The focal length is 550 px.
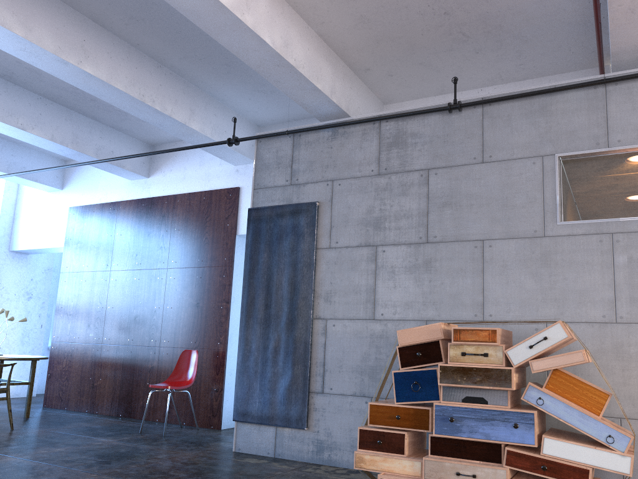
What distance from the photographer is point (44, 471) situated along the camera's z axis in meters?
4.40

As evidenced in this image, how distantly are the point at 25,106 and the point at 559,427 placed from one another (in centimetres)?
671

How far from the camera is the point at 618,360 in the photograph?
4137 millimetres

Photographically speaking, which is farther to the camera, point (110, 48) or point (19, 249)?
point (19, 249)

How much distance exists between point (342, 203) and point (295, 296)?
1036 millimetres

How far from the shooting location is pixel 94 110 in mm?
7161

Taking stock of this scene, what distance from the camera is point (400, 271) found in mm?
5059

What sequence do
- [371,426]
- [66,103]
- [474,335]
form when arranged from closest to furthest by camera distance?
[474,335] → [371,426] → [66,103]

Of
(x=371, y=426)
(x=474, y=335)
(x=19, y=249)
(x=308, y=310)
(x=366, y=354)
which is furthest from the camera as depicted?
(x=19, y=249)

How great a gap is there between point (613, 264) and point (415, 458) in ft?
6.94

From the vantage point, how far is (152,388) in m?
7.50

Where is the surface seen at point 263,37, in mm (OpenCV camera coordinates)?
(-631, -1711, 4419)

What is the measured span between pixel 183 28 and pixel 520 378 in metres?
4.28

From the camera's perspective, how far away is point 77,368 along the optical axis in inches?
324

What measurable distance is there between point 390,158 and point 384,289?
1.26 metres

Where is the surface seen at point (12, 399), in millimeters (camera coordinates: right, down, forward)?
(-5541, 2484, 9275)

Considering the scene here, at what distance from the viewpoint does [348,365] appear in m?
5.13

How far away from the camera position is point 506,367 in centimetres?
375

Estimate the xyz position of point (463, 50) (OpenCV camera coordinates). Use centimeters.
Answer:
(118, -196, 538)

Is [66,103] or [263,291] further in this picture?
[66,103]

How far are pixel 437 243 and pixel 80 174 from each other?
6.69 m

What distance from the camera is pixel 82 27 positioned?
505 centimetres

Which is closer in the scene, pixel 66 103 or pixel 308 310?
pixel 308 310
